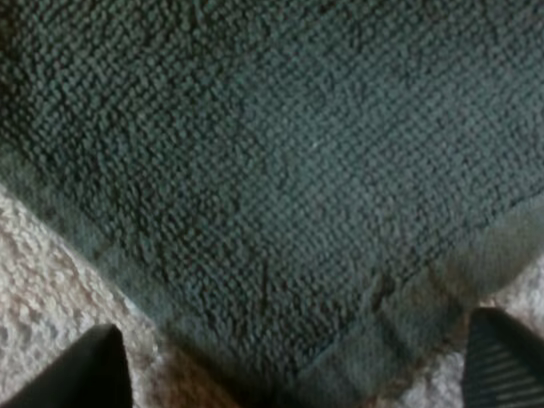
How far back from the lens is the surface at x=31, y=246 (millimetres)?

It's about 114 millimetres away.

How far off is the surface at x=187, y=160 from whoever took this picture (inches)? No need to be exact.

About 4 inches from the camera.

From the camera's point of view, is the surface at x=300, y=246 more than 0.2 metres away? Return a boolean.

False

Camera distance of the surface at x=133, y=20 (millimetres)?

Roughly 109 millimetres from the viewpoint.

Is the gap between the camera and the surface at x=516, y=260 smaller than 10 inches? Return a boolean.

True

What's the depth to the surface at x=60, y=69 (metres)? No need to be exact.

I'd say 0.11 metres.

